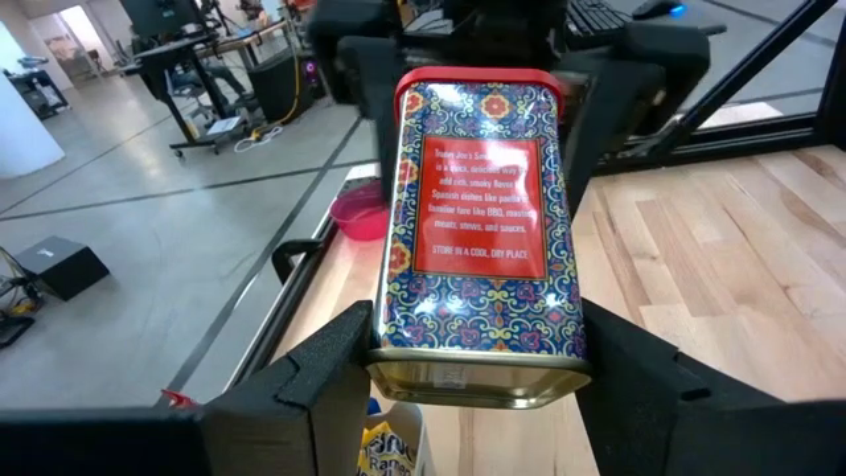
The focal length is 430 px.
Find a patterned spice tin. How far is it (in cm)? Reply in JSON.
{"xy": [480, 329], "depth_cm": 8.4}
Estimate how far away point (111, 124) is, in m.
5.17
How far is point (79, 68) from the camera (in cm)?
523.3
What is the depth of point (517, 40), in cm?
20.2
